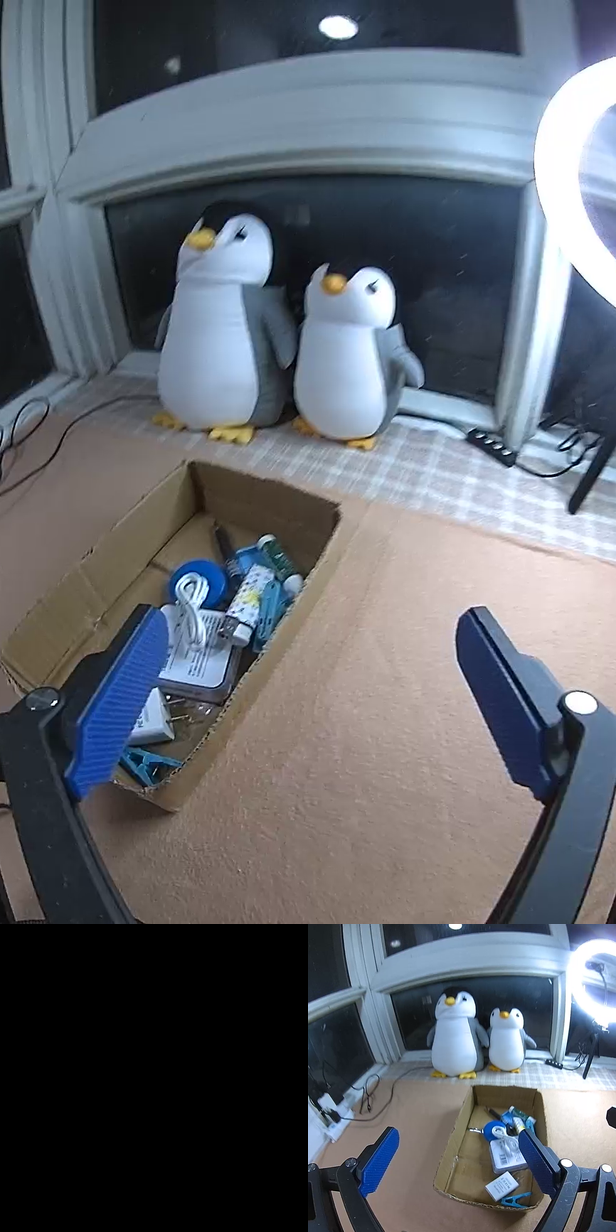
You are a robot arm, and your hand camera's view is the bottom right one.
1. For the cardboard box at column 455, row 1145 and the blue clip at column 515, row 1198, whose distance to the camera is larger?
The cardboard box is the more distant one.
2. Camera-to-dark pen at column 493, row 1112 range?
It's roughly 371 millimetres from the lens.
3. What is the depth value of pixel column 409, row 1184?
Estimated at 257 millimetres.
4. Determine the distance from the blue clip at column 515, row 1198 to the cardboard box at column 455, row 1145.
I'd say 154 millimetres.
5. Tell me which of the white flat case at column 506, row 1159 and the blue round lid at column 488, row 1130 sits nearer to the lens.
The white flat case is nearer the lens.
